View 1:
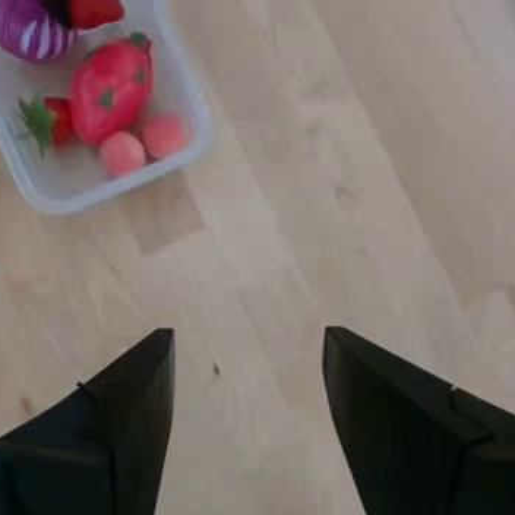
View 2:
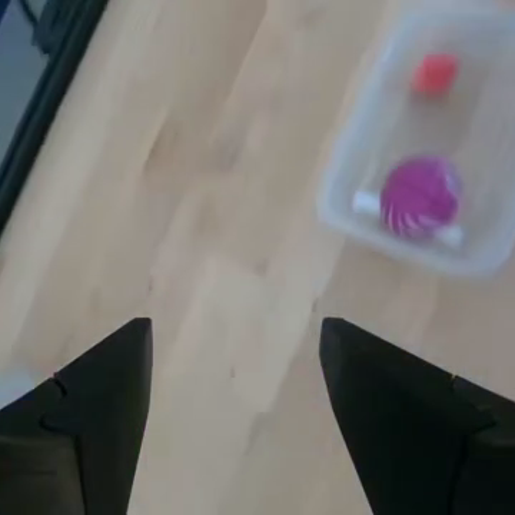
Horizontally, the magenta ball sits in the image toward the right.
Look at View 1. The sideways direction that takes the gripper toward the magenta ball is left.
